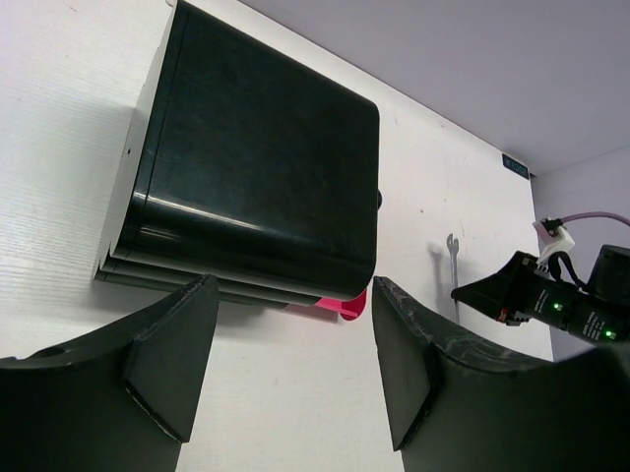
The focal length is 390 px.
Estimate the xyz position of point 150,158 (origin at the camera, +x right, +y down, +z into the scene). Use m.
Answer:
(-0.094, -0.048, 0.230)

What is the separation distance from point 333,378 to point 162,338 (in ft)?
1.381

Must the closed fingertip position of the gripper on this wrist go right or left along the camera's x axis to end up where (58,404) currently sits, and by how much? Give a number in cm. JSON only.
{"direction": "left", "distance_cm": 3.1}

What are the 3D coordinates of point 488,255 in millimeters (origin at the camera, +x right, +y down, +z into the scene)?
(346, 29, 734)

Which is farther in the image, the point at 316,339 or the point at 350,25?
the point at 350,25

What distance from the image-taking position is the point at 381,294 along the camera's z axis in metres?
0.128

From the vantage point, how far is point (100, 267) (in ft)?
0.929

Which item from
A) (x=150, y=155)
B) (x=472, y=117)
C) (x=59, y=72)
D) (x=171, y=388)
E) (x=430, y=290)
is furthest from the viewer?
(x=472, y=117)

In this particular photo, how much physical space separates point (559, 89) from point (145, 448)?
79.9cm

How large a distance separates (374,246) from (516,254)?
1.022ft

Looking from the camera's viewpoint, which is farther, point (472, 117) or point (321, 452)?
point (472, 117)

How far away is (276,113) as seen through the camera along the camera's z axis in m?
0.289

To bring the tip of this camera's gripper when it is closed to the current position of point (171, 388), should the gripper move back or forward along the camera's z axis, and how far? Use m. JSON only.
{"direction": "back", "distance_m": 0.049}

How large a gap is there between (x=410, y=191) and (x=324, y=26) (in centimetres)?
28.7

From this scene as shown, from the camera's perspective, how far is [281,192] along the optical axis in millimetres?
276

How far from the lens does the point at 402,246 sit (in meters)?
0.605

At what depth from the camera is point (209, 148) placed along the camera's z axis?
252 millimetres

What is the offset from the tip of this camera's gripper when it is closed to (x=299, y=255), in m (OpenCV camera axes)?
(0.000, -0.006, 0.130)

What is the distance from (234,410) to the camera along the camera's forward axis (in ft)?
1.334

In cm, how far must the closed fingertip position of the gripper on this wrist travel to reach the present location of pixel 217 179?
12.7

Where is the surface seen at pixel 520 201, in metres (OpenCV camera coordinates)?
(0.471, -0.086, 0.850)

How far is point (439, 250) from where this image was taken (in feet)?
2.145

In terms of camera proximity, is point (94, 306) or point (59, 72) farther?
point (59, 72)

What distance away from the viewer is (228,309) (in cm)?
42.8

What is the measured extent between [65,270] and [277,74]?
25.7 centimetres

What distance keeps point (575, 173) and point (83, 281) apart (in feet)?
3.259

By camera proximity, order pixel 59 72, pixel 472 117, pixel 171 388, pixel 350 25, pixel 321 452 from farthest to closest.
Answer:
pixel 472 117 > pixel 350 25 > pixel 321 452 > pixel 59 72 > pixel 171 388
